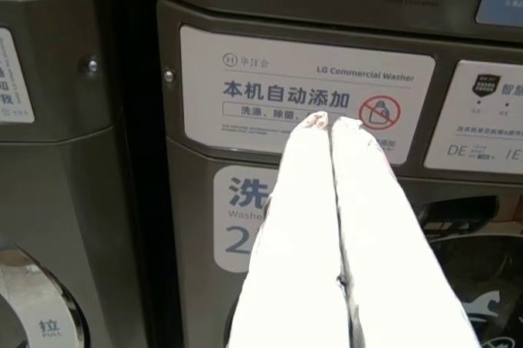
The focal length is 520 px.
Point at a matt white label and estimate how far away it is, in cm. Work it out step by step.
Pixel: (260, 83)
Endpoints: (182, 84), (419, 113)
Span in the image = √((419 - 182)² + (113 - 84)²) = 239 px
Physical span ≈ 19.1 cm
Depth = focal length · physical span / span in the image = 520 · 19.1 / 239 = 41.6 cm
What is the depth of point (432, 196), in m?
0.469
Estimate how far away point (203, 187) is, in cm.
47.7
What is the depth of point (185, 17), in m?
0.375
